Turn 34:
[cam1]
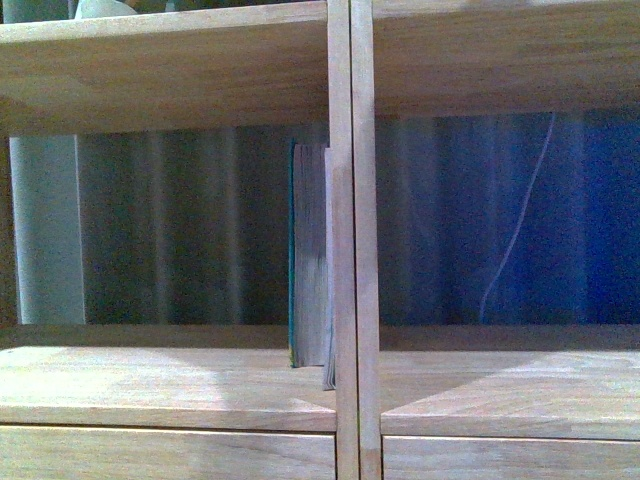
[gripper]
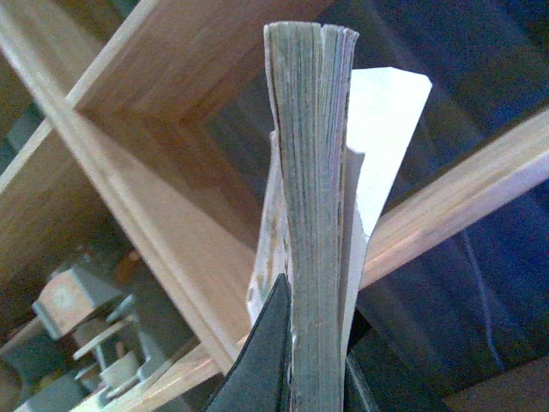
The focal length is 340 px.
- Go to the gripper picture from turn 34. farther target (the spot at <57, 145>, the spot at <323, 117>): spot at <57, 145>
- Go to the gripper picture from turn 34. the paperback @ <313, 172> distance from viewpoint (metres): 0.070
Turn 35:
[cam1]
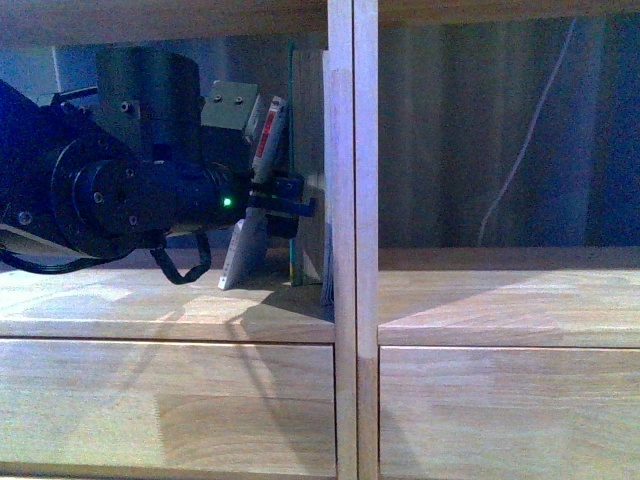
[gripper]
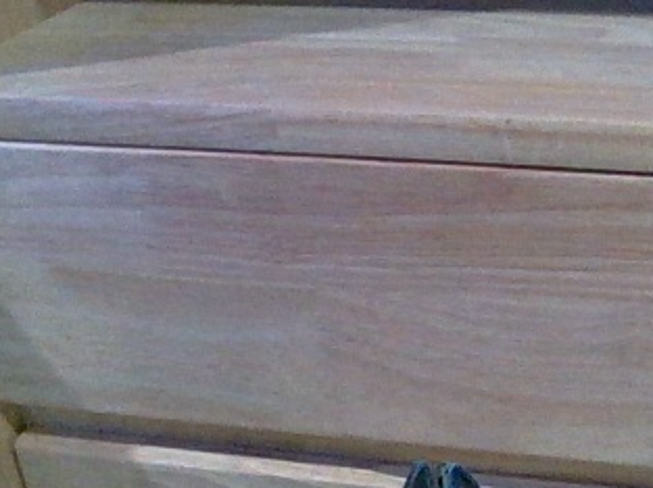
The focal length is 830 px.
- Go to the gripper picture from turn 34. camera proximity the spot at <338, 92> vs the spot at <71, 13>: spot at <338, 92>
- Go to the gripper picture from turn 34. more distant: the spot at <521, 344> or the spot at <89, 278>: spot at <521, 344>
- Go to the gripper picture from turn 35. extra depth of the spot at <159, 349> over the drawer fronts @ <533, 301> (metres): 0.050
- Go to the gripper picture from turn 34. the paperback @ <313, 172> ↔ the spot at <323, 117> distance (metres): 0.011
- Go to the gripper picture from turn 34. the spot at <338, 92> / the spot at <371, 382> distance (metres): 0.056
